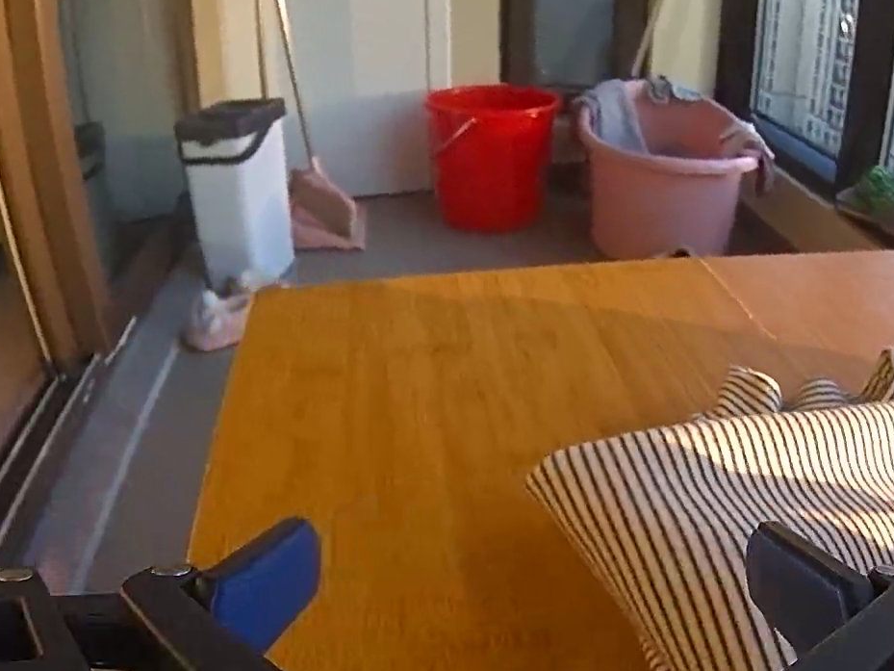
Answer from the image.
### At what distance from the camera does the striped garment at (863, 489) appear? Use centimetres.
Close to 19.5 centimetres.

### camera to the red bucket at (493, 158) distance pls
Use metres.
Approximately 1.626 metres.

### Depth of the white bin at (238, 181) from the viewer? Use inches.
The depth is 51.8 inches.

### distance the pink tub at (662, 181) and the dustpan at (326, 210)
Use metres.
Just about 0.791 metres.

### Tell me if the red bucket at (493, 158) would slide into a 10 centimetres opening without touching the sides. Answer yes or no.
No.

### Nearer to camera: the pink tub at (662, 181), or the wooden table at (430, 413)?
The wooden table is closer to the camera.

